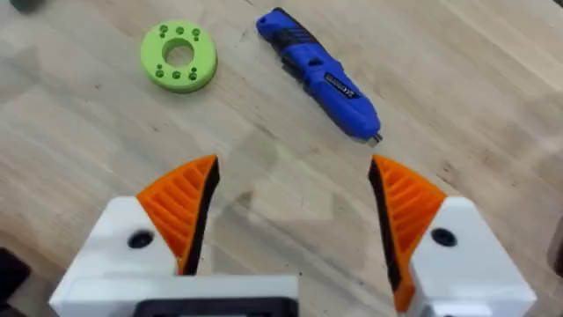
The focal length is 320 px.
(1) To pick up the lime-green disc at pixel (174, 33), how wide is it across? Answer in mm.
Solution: 89 mm
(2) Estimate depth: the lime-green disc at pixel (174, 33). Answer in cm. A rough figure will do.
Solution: 39 cm
